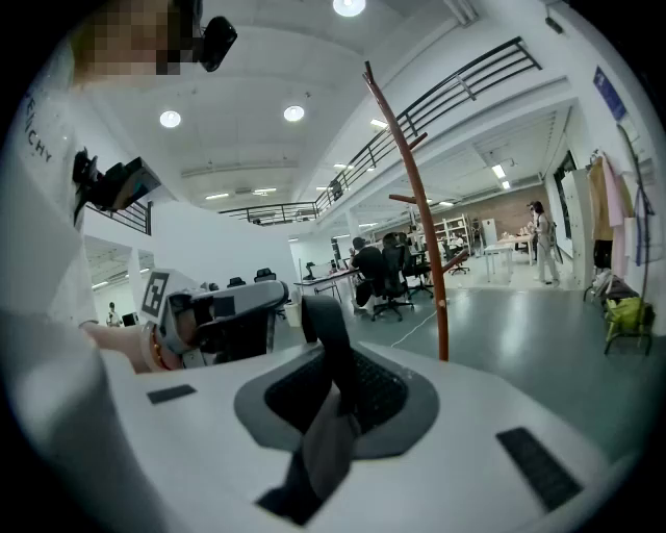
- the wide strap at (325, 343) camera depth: 0.09 m
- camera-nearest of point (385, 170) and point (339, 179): Point (385, 170)
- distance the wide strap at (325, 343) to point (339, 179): 6.15 m
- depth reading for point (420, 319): 1.95 m
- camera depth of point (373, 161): 3.82 m
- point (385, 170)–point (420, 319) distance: 3.41 m
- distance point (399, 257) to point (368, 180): 2.81 m
